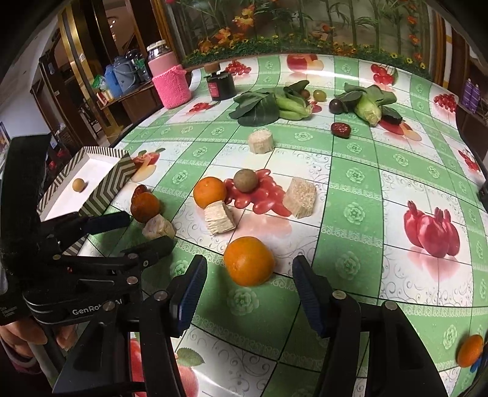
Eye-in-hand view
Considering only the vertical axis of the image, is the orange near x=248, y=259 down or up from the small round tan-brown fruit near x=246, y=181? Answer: down
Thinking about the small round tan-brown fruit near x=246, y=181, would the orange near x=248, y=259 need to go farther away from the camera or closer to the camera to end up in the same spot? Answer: farther
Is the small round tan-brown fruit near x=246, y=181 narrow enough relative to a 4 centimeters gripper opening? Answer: yep
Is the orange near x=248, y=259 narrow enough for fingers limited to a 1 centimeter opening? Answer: nope
